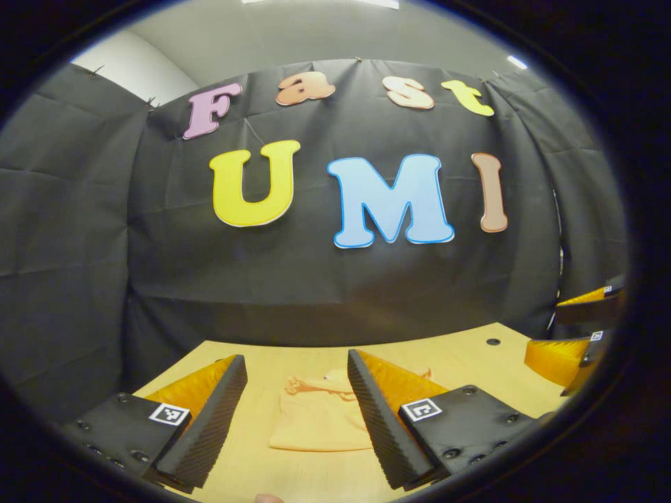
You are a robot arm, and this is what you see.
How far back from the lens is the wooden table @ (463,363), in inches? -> about 19.6 inches
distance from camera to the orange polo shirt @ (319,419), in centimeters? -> about 33.1 centimeters
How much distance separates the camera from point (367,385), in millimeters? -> about 94 millimeters
